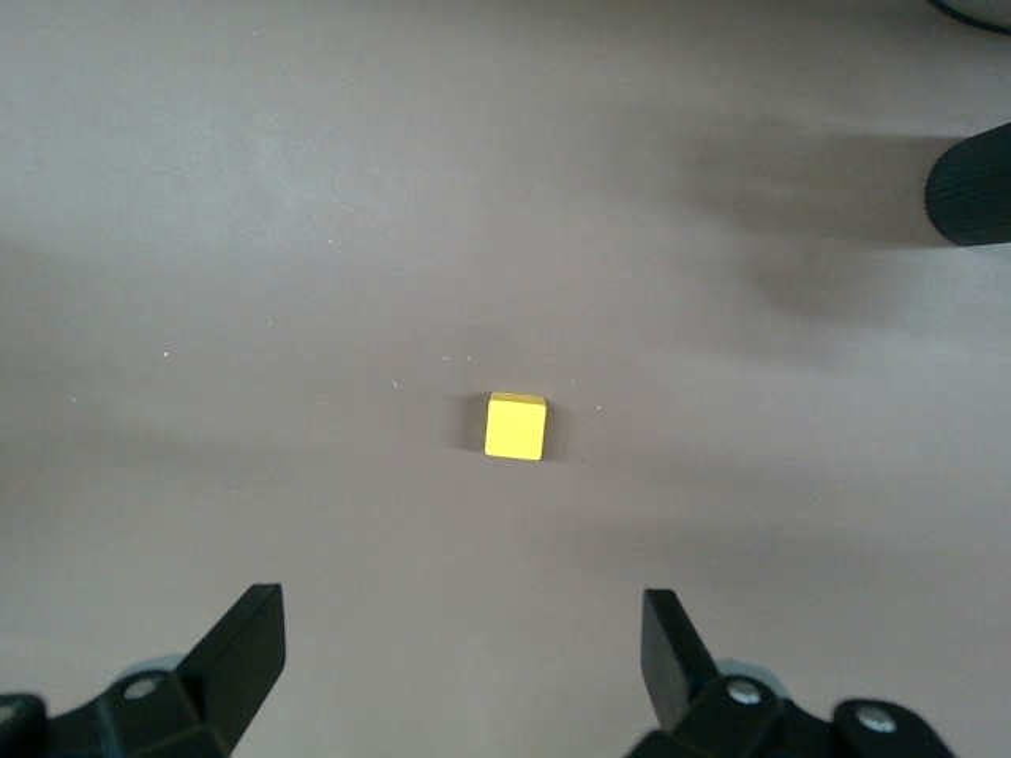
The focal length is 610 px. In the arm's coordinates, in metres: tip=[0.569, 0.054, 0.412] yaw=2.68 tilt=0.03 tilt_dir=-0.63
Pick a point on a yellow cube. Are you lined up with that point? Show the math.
Yellow cube: at (517, 417)
Where the gripper would land: (503, 402)
Offset right in the picture: about 0.012 m
Offset up in the picture: about -0.014 m
Picture right, in the arm's axes = (cos(yaw), sin(yaw)) = (cos(2.68), sin(2.68)) = (-0.895, 0.445)
Picture up, in the arm's axes = (-sin(yaw), cos(yaw)) = (-0.445, -0.895)
Move = offset right * picture right + offset up * picture up = 0.012 * (-0.895, 0.445) + (-0.014) * (-0.445, -0.895) = (-0.005, 0.018) m
Target = tip + move = (0.569, 0.054) + (-0.005, 0.018) = (0.564, 0.072) m
Length of the move = sqrt((-0.005)^2 + 0.018^2) = 0.019 m
Lined up (within 0.02 m)? 0.019 < 0.02, so yes
